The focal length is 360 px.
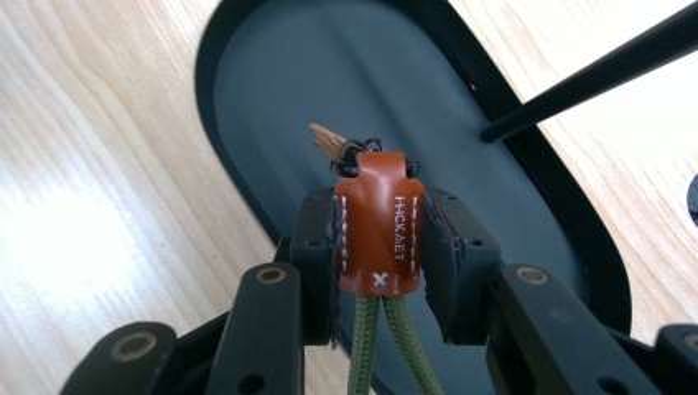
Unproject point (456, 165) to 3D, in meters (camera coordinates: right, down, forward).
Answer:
(0.067, -0.020, 0.221)

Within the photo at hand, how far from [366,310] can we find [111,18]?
9.45 inches

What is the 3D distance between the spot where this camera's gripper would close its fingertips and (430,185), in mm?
115

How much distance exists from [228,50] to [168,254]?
0.13m

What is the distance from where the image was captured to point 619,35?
23.2cm

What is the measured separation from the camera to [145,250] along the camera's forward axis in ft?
0.69

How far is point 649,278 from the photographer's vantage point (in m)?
0.22

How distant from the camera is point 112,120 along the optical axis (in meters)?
0.21

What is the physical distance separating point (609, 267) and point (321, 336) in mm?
195

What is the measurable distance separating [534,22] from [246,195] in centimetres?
21.5

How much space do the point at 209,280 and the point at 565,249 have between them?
21.6 cm

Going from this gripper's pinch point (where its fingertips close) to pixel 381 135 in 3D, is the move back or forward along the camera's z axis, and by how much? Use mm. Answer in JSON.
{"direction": "forward", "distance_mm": 109}

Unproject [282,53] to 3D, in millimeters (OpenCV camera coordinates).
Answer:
(-41, -89, 222)

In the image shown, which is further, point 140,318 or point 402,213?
point 140,318

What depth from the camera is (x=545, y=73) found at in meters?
0.23

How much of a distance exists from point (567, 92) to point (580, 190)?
71 mm

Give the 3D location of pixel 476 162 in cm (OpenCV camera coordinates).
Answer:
(7.9, -2.2, 22.1)

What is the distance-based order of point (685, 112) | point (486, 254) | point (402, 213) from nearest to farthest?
point (486, 254) → point (402, 213) → point (685, 112)

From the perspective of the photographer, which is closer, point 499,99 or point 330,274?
point 330,274

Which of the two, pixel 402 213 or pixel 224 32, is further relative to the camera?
pixel 224 32

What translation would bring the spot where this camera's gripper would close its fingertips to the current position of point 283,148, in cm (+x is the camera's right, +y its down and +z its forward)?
(-4.8, -3.6, 10.6)

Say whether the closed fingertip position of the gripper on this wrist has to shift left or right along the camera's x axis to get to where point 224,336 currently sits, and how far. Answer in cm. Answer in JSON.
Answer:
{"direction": "left", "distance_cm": 2.8}

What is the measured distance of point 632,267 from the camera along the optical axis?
223 millimetres

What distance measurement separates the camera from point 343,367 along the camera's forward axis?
0.21 metres

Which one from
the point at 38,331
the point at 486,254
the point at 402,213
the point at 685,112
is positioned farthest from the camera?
the point at 685,112

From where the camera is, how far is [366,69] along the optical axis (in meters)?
0.22

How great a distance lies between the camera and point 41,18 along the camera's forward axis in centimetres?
21.7
